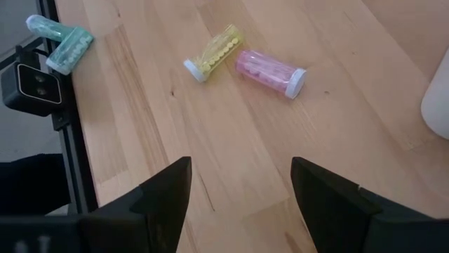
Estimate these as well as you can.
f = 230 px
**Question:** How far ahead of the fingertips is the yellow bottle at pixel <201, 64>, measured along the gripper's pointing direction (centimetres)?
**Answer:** 13.6 cm ahead.

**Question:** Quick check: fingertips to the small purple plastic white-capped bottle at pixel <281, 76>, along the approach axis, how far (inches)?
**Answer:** About 4.1 in, forward only.

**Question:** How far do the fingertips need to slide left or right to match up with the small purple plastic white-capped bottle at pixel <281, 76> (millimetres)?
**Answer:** Maybe 39 mm to the right.

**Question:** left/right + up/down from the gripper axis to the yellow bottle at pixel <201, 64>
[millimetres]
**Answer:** It's 33 mm to the left and 35 mm up in the gripper's frame.

